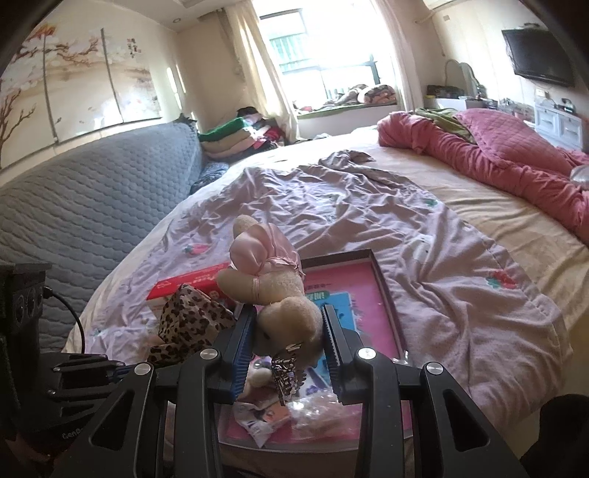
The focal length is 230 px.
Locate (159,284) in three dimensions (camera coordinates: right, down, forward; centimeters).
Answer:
(-25.3, 6.3, 38.6)

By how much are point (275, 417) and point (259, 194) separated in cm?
74.3

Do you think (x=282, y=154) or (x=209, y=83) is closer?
(x=282, y=154)

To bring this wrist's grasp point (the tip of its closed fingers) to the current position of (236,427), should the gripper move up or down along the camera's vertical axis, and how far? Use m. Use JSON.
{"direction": "down", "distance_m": 0.169}

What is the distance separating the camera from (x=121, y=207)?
81.4cm

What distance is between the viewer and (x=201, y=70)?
2041 millimetres

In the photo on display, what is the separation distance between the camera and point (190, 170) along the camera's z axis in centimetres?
147.4

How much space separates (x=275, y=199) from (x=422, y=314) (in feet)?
1.941

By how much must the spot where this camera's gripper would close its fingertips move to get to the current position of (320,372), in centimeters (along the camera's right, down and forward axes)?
(3.6, 11.0, 11.8)

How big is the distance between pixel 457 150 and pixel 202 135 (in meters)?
1.943

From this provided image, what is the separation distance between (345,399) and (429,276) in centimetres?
33.2

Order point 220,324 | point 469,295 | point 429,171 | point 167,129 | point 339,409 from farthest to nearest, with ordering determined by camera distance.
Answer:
point 167,129
point 429,171
point 469,295
point 339,409
point 220,324

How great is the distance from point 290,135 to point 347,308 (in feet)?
8.367

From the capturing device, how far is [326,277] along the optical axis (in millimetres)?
386

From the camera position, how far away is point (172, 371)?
0.069m

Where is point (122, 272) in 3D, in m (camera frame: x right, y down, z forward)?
(-0.593, 0.072, 0.643)

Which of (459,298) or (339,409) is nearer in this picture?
(339,409)

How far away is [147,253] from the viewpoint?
71.5 centimetres

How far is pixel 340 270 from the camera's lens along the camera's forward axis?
1.273ft

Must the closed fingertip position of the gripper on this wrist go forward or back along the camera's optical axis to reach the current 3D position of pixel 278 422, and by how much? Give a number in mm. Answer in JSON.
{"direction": "forward", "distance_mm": 58}

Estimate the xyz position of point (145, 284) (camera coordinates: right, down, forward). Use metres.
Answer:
(-0.403, 0.092, 0.539)

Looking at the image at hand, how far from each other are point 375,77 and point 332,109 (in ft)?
4.084

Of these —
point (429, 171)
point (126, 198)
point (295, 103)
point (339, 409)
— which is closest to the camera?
point (339, 409)

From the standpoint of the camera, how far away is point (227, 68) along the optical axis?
206.5cm

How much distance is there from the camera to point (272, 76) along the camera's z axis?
2048 mm

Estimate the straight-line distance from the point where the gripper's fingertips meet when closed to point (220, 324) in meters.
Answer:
0.059

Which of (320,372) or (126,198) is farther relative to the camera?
(126,198)
